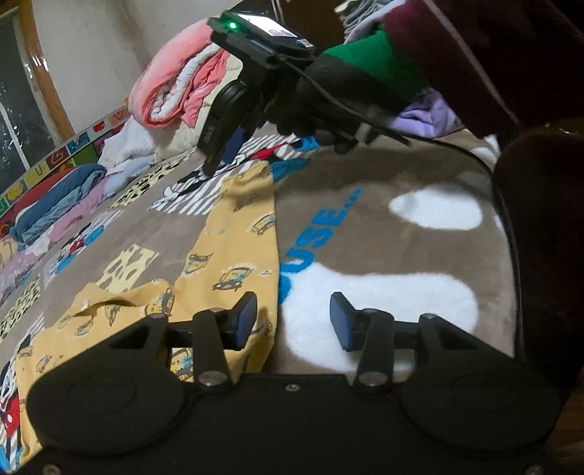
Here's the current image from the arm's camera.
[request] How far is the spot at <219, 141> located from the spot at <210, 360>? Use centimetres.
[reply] 25.0 centimetres
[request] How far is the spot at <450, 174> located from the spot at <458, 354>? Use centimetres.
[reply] 23.0 centimetres
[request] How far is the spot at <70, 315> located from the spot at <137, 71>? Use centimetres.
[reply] 198.2 centimetres
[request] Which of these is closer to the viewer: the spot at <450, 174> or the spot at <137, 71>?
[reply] the spot at <450, 174>
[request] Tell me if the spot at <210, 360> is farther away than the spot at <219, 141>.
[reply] no
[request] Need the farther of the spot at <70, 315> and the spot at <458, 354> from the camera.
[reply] the spot at <70, 315>
